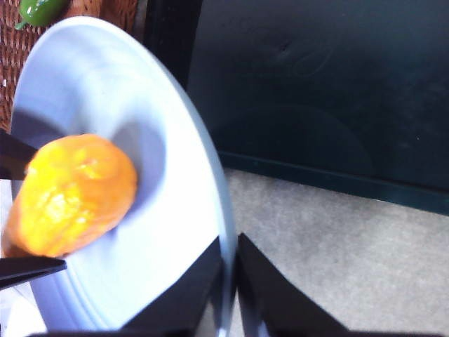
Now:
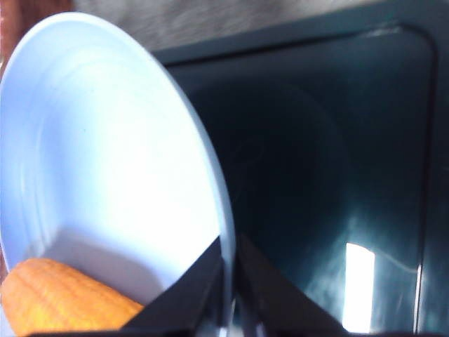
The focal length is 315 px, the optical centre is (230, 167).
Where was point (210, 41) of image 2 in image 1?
out of view
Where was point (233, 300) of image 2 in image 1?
on the gripper
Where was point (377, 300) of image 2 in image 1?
out of view
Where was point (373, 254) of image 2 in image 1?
out of view
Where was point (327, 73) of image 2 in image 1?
out of view
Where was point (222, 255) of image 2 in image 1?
on the gripper
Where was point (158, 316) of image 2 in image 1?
on the gripper
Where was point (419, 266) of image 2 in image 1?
out of view
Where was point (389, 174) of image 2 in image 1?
out of view
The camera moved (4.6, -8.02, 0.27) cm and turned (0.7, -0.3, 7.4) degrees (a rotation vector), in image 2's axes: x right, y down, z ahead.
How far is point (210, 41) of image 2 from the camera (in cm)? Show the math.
Match in image 1: out of view, so can't triangulate
Depth ~ 19.2 cm
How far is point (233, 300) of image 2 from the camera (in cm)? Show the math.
Match in image 1: it moves with the camera, so can't triangulate
Depth ~ 10.3 cm
